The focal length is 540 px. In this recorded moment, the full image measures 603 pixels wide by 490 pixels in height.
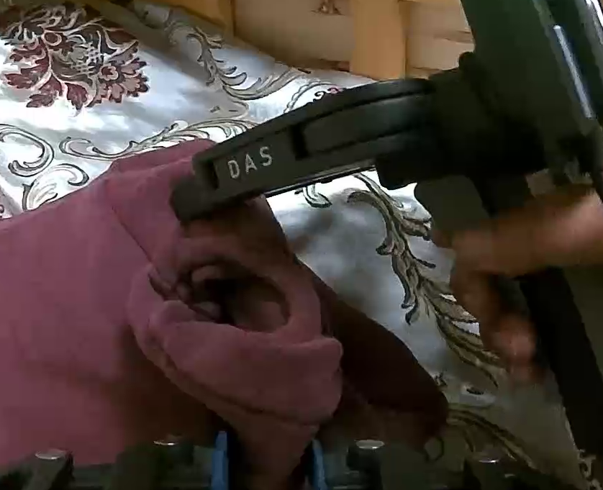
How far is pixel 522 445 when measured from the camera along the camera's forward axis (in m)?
0.211

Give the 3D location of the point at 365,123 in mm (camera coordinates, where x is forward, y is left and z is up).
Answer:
(142, -17, 33)

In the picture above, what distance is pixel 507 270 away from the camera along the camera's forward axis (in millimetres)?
154

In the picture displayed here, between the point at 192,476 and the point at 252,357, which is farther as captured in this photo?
the point at 252,357

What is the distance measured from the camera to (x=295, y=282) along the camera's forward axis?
173 millimetres

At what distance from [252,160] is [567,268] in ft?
0.332

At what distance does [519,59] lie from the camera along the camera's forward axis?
0.383 ft

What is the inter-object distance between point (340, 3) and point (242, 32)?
11.8 cm

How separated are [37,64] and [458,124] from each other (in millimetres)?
442

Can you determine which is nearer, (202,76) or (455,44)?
(455,44)

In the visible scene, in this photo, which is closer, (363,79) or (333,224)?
(333,224)

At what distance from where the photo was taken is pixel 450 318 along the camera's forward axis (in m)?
0.263

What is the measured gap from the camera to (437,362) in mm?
253

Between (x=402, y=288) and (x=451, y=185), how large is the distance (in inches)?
4.53

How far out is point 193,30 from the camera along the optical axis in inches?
19.51

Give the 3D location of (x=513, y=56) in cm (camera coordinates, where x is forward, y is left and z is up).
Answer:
(11.8, -5.1, 4.6)

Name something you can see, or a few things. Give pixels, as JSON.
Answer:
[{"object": "small maroon fleece garment", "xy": [32, 315]}]

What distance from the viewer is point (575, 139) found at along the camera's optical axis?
104 millimetres
